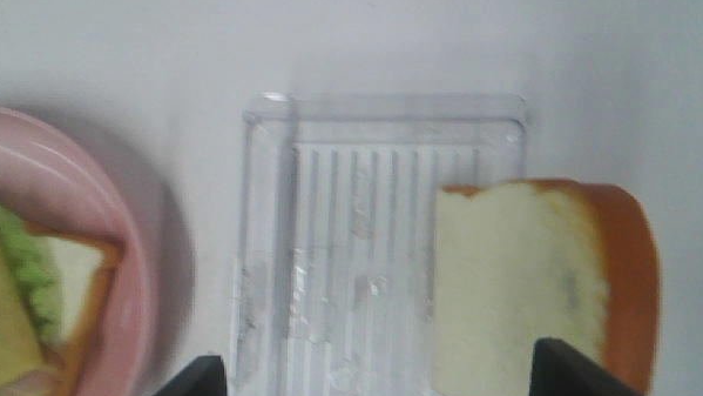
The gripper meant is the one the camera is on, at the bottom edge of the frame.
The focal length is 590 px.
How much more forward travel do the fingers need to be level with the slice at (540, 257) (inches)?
3.6 in along the approach axis.
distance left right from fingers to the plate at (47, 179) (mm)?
Around 169 mm to the left.
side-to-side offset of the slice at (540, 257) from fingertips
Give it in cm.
About 6.3 cm to the right, I think.
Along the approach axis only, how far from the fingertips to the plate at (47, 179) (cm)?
Still 21.2 cm.
